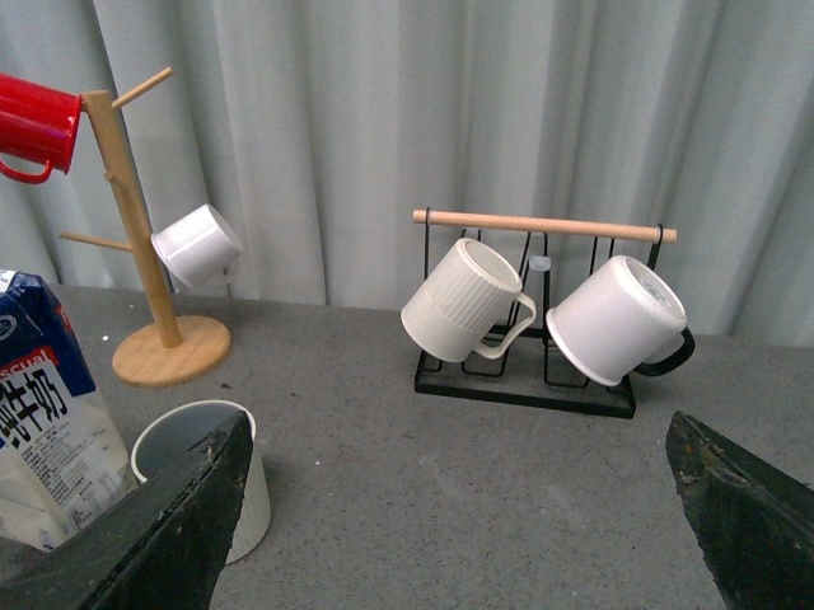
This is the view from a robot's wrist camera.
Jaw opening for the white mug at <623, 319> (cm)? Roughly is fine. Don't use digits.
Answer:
Eleven centimetres
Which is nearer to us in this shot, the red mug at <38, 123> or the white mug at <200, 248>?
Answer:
The red mug
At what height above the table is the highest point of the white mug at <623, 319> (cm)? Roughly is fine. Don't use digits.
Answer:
Sixteen centimetres
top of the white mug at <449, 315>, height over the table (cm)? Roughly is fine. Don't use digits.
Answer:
Sixteen centimetres
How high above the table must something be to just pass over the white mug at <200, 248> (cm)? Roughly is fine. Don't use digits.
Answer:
Sixteen centimetres
